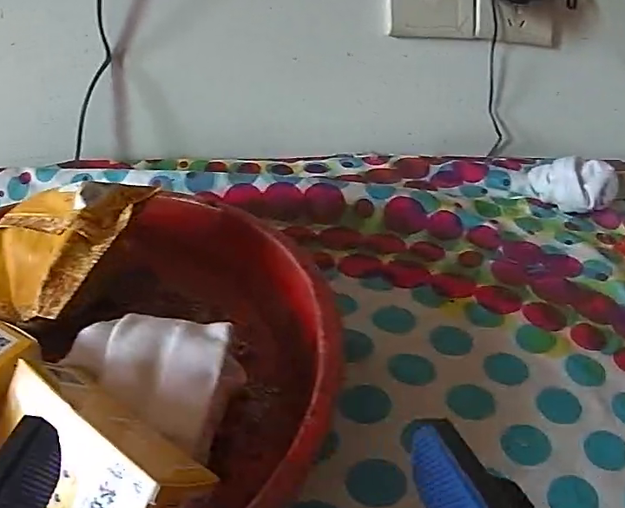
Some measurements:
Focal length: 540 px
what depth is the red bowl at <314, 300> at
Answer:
about 247 millimeters
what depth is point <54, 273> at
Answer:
about 236 millimeters
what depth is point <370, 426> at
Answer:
about 229 millimeters
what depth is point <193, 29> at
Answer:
about 453 millimeters
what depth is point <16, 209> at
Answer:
about 294 millimeters
